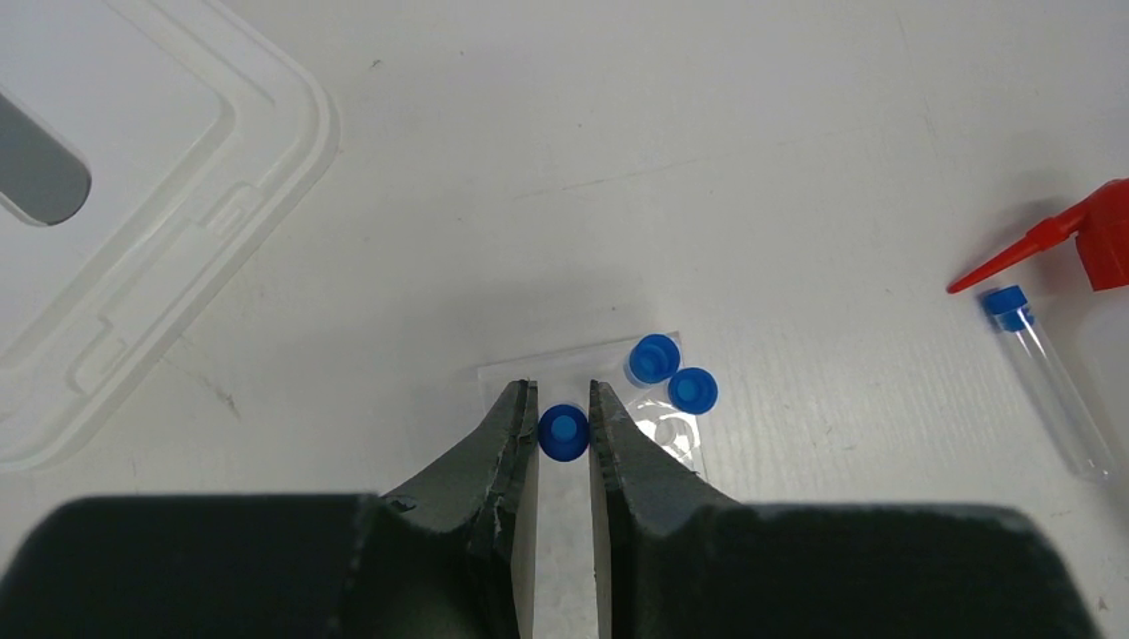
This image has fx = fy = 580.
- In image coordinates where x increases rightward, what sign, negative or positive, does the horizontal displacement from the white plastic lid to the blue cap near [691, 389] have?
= positive
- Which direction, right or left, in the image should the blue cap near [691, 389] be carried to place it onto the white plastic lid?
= left
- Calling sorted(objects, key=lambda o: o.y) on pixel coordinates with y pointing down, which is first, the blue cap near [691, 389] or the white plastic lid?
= the white plastic lid
